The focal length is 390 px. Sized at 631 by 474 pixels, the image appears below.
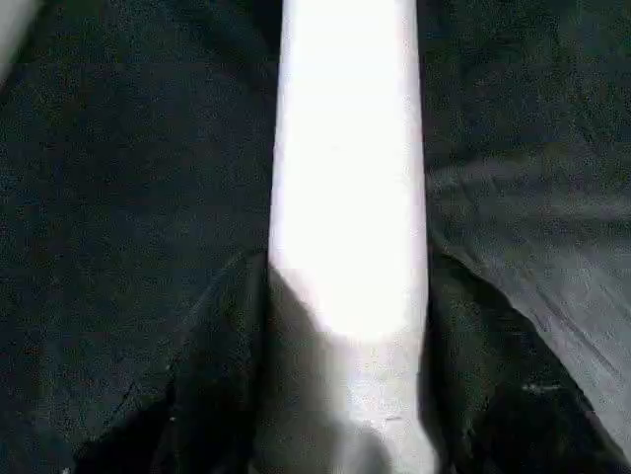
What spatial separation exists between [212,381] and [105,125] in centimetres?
19.5

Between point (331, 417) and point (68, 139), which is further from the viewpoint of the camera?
point (68, 139)

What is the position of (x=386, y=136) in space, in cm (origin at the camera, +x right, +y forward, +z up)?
(1.8, 9.6, 2.5)

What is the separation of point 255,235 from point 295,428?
11.5cm

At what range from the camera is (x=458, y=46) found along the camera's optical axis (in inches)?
7.95

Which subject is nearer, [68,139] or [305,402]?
[305,402]

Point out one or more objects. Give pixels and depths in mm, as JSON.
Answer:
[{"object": "tube", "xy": [345, 198], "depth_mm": 91}]

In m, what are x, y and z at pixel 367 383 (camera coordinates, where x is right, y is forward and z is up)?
(0.010, 0.078, -0.029)

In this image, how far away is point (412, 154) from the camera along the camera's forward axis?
0.098m

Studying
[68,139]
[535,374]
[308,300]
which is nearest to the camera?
[535,374]

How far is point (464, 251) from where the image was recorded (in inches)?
6.60

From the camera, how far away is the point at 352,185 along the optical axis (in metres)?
0.092

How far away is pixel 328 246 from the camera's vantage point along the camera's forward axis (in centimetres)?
8.7

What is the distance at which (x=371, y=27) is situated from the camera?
0.105 m

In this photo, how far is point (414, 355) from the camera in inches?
3.20

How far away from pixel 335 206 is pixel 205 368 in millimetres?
45

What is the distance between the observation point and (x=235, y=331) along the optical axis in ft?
0.242

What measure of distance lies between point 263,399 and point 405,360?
0.031 metres
